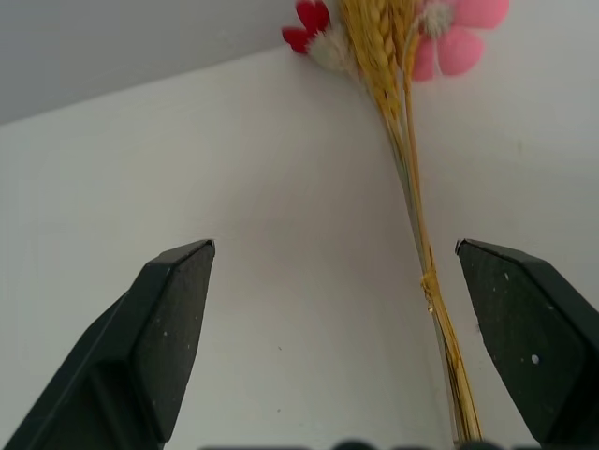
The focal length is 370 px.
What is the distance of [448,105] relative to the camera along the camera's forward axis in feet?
0.619

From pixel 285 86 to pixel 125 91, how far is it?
9.6 centimetres

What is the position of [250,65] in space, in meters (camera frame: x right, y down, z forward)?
(-0.028, -0.092, 0.207)

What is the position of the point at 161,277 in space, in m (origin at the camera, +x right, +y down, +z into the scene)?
(-0.028, 0.010, 0.073)

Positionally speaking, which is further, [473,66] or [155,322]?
[473,66]

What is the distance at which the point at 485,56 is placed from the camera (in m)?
0.192

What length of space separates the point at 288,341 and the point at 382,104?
0.127 metres

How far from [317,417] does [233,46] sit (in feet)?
0.657

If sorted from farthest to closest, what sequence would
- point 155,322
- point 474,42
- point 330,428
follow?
point 474,42, point 330,428, point 155,322

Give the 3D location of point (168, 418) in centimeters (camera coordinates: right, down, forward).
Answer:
(-2.5, 3.6, 6.9)

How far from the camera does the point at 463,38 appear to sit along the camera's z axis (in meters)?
0.194

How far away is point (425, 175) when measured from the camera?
0.181 meters

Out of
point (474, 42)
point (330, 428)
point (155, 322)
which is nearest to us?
point (155, 322)

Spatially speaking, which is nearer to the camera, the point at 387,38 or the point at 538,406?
the point at 538,406

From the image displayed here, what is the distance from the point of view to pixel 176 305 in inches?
2.93

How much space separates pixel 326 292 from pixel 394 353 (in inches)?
1.58

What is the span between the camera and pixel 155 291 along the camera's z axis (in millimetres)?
70

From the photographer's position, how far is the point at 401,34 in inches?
7.07

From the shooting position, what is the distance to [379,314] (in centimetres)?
16.7

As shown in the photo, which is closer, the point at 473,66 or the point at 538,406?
the point at 538,406

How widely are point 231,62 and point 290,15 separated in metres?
0.043

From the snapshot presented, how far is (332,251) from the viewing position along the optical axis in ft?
0.576

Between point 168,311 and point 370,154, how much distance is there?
0.466 ft
